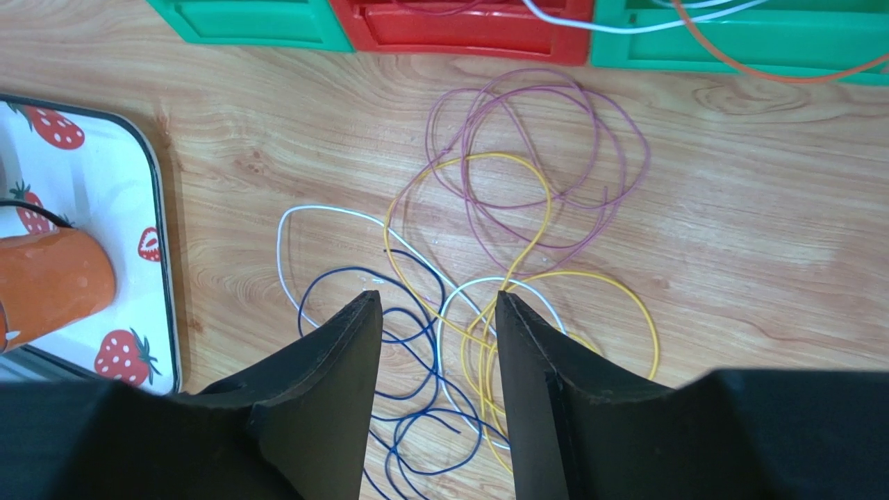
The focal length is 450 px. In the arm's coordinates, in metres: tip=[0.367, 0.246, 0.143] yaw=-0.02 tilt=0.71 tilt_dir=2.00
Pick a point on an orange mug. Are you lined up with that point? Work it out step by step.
Orange mug: at (57, 273)
Spot straight below the gripper: (516, 225)
Gap right in the image: about -0.371 m
Gap up in the image: about -0.054 m
Image right, in the arm's axes = (cos(yaw), sin(yaw)) = (cos(-0.02), sin(-0.02)) = (1.000, -0.020)
Image up, in the arm's axes = (-sin(yaw), cos(yaw)) = (0.020, 1.000)
Move = gap right * image right + gap up * image up = -0.371 * (1.000, -0.020) + (-0.054) * (0.020, 1.000) = (-0.372, -0.047) m
Target = tip + move = (0.367, 0.246) + (-0.372, -0.047) = (-0.005, 0.199) m
Length of the move = sqrt((-0.372)^2 + (-0.047)^2) = 0.375 m
Lined up (within 0.02 m)? 0.375 >= 0.02, so no
